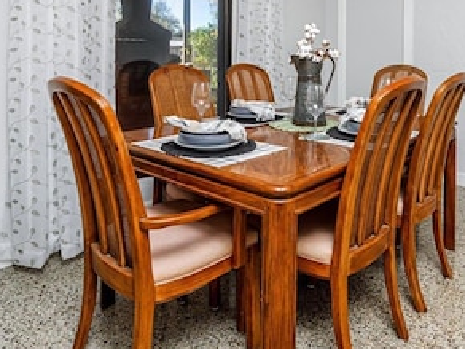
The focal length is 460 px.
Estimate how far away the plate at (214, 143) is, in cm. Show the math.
Endpoints: (173, 142), (247, 141)
Real size ≈ 26.0 cm
Apparent size = √((247 - 173)² + (142 - 141)²) = 74 px
Distance from the camera = focal length × real size / apparent size = 460 × 26.0 / 74 = 161.6 cm
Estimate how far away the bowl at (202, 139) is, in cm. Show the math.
Endpoints: (176, 139), (234, 139)
Real size ≈ 20.5 cm
Apparent size = 234 - 176 = 58 px
Distance from the camera = focal length × real size / apparent size = 460 × 20.5 / 58 = 162.6 cm
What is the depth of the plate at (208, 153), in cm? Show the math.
Endpoints: (160, 149), (255, 148)
Real size ≈ 33.6 cm
Apparent size = √((255 - 160)² + (149 - 148)²) = 95 px
Distance from the camera = focal length × real size / apparent size = 460 × 33.6 / 95 = 162.7 cm
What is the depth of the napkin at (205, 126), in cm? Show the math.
Endpoints: (164, 121), (246, 131)
Real size ≈ 29.8 cm
Apparent size = √((246 - 164)² + (131 - 121)²) = 83 px
Distance from the camera = focal length × real size / apparent size = 460 × 29.8 / 83 = 165.2 cm
